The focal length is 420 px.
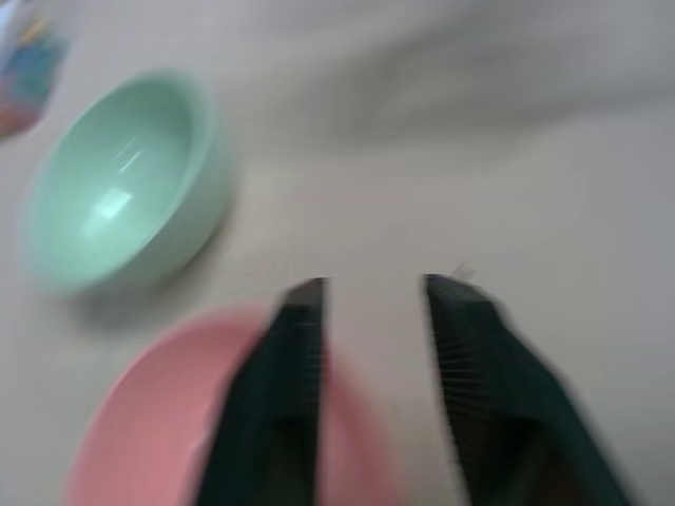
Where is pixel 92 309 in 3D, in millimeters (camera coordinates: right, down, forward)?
(-174, 38, 291)

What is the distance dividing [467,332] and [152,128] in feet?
0.92

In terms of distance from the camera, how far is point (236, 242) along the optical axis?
0.805 ft

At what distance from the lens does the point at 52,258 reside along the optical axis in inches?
9.42

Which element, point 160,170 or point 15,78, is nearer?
point 160,170

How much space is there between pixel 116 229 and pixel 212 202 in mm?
87

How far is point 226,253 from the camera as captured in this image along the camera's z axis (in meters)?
0.25

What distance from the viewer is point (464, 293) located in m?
0.09

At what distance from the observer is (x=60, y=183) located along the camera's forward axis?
0.26 meters

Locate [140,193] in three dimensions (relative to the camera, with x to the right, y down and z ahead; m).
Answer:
(-0.139, -0.044, 0.290)

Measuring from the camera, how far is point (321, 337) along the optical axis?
0.08 metres

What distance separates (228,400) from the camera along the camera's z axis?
65 mm

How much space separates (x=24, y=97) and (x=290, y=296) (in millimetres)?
478

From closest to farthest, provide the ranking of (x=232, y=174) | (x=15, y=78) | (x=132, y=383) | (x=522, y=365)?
1. (x=522, y=365)
2. (x=132, y=383)
3. (x=232, y=174)
4. (x=15, y=78)

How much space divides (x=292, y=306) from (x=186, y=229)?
160 millimetres

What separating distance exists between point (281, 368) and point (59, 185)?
0.875ft

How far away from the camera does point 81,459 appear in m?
0.18

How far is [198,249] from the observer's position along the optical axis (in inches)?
9.50

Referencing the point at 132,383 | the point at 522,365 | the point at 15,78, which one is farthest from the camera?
the point at 15,78

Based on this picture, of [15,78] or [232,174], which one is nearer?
[232,174]

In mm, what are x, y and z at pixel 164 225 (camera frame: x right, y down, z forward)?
(-86, -15, 203)

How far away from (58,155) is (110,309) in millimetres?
106
